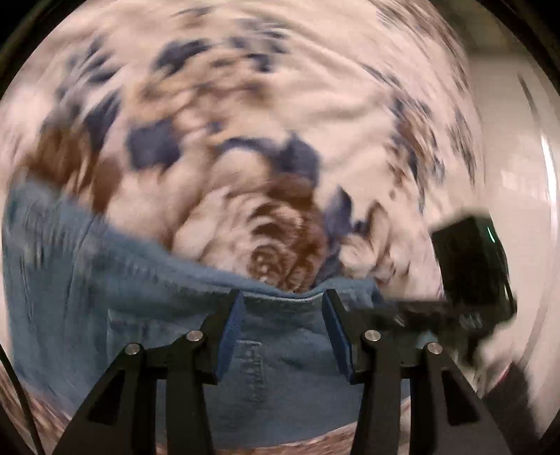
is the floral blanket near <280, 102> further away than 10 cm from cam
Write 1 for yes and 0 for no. 1
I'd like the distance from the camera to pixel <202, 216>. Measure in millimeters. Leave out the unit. 155
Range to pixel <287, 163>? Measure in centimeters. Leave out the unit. 18.2
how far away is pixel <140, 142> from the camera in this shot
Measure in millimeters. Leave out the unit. 129
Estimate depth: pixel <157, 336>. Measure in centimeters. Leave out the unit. 11.8
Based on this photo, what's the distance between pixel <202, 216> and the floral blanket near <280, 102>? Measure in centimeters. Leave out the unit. 12.1
